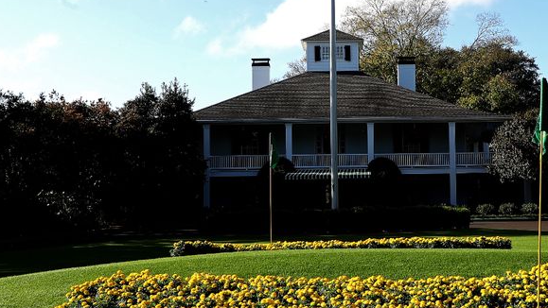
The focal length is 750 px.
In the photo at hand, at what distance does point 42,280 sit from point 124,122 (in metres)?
20.1

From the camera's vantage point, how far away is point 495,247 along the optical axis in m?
16.9

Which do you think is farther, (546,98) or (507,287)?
(507,287)

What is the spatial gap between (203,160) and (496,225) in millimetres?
14201

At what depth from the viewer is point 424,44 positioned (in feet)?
213

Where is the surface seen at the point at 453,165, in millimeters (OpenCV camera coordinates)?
(9375, 619, 38323)

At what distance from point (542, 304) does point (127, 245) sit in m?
17.7

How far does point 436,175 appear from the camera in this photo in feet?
135

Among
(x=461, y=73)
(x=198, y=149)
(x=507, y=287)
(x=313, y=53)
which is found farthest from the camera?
(x=461, y=73)

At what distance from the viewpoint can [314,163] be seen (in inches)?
1554

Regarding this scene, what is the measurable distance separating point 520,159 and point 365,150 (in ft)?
27.1

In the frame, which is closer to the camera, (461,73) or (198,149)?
(198,149)

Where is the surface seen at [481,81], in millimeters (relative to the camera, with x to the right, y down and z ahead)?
(16163, -5638, 56964)

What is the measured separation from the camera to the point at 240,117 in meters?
39.1

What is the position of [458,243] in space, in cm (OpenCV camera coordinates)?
(422, 204, 1683)

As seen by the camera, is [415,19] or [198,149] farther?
[415,19]

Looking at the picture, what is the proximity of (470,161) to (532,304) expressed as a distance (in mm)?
29984

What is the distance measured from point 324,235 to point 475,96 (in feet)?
100

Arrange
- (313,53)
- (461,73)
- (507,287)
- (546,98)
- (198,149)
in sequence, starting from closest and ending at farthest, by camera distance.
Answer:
(546,98)
(507,287)
(198,149)
(313,53)
(461,73)

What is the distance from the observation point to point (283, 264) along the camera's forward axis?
13675 millimetres

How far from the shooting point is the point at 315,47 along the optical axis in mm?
46816

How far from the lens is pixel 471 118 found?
125 feet

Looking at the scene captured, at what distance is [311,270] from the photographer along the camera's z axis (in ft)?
43.3
